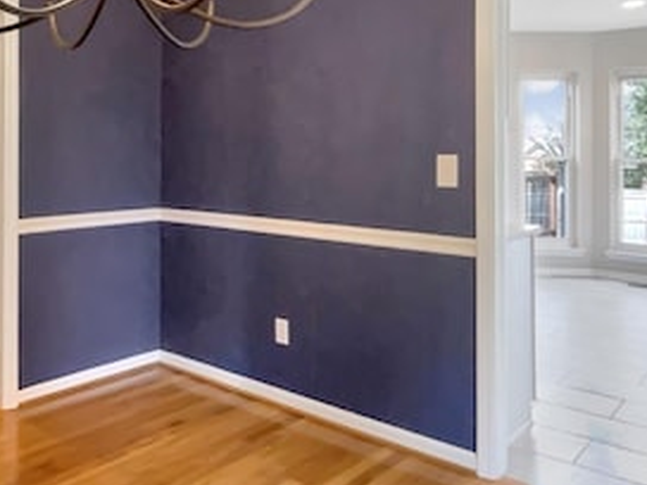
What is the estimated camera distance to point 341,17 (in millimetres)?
3019

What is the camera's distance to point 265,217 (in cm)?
341

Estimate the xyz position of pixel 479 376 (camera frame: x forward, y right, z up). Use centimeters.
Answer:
(283, 58, -51)

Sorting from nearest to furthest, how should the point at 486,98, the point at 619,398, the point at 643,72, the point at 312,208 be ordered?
the point at 486,98 → the point at 312,208 → the point at 619,398 → the point at 643,72

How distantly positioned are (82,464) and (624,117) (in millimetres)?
6629

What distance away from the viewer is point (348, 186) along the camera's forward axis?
3108mm

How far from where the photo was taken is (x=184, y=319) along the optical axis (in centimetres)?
382

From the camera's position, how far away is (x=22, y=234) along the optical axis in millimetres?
3114

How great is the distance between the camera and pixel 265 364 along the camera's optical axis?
350 centimetres

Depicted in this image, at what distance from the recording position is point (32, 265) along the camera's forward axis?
3.18 metres

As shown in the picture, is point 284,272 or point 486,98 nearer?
point 486,98

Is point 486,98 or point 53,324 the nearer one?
point 486,98

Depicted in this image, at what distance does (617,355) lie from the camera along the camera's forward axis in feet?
15.5

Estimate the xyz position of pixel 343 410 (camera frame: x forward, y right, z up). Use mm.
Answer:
(3229, 63, -762)

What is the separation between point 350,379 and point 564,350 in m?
2.13

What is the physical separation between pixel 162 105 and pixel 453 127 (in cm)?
178

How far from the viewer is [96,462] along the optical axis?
270cm

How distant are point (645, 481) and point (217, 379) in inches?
77.2

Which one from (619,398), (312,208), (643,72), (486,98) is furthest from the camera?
(643,72)

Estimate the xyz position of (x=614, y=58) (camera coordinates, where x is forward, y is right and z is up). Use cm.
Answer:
(736, 293, 194)

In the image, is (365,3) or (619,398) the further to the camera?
(619,398)

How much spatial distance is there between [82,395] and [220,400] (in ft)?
2.34

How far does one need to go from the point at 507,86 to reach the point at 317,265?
1169 mm
